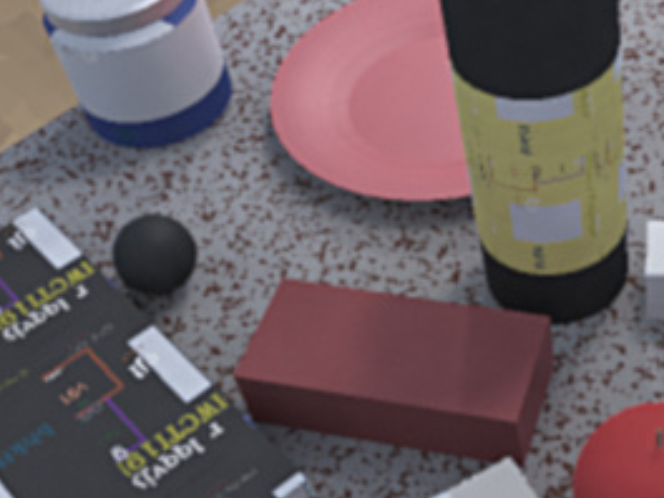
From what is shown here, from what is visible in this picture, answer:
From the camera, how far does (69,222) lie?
0.74 meters

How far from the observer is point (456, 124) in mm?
729

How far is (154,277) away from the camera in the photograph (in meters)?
0.66

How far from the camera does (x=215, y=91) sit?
2.494 ft

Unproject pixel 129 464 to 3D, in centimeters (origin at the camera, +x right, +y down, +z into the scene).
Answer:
(-8.9, 9.7, 57.9)

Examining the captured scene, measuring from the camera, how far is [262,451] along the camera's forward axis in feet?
1.86

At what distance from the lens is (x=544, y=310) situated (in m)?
0.61

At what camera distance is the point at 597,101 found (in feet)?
1.71

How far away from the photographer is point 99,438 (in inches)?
23.33

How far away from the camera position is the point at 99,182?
0.76m
